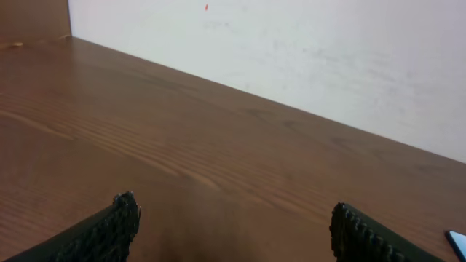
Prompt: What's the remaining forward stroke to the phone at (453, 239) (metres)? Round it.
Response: 0.17 metres

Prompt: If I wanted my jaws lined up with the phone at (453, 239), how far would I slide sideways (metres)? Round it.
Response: right 0.32 metres

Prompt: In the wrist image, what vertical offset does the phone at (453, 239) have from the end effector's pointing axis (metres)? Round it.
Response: down 0.22 metres

